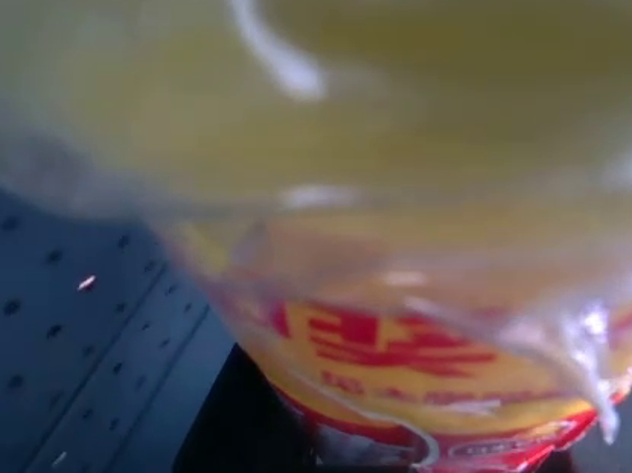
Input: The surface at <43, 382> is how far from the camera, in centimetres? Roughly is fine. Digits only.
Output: 23
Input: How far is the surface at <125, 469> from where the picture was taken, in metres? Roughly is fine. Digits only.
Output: 0.28
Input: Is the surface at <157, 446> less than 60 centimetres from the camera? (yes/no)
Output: yes
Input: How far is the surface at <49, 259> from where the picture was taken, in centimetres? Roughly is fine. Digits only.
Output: 22
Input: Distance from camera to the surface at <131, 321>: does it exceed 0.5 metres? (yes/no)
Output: no
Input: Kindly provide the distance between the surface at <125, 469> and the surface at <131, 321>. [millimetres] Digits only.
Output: 86
